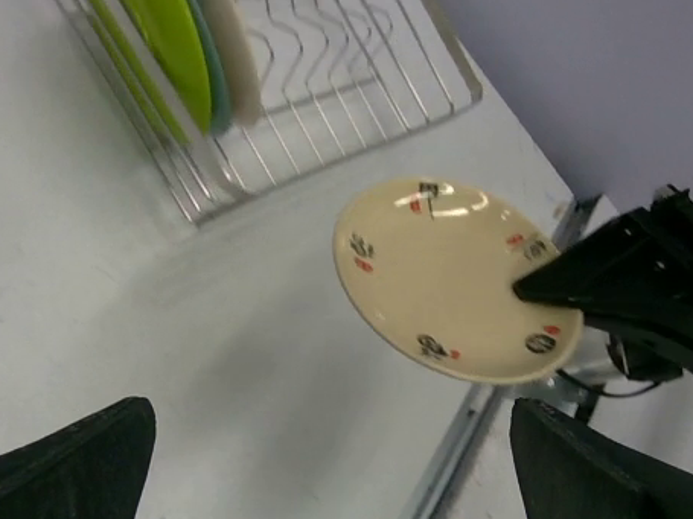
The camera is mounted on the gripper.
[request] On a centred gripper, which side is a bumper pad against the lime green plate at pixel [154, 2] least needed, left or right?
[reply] right
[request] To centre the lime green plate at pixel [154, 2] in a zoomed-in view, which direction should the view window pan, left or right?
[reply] left
